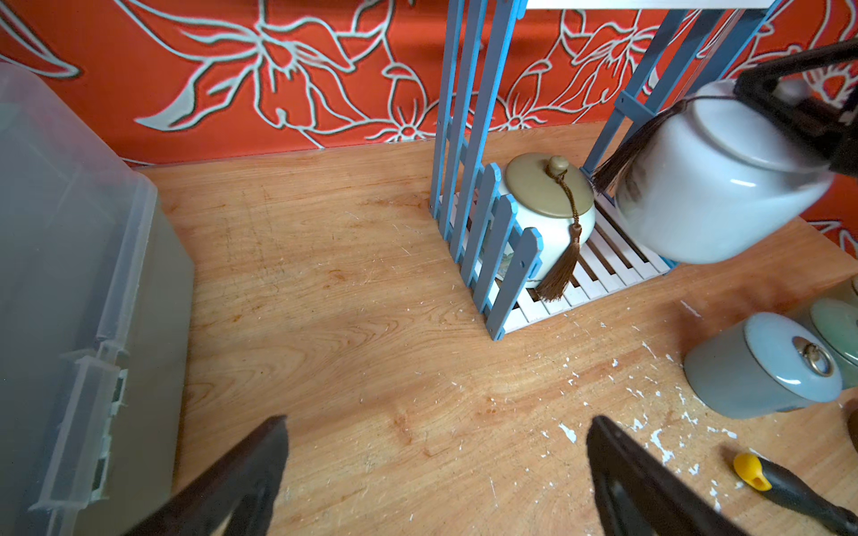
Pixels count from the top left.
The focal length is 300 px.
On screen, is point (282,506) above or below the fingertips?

below

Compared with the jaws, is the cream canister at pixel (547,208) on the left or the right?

right

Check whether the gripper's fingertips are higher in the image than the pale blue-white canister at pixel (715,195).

no

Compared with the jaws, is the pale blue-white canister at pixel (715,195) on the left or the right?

right

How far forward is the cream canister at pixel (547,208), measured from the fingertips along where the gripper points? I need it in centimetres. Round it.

22 cm

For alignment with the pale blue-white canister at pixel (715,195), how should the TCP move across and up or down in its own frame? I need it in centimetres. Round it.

right 22 cm; up 2 cm

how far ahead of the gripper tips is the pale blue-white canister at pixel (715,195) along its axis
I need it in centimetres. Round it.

17 cm

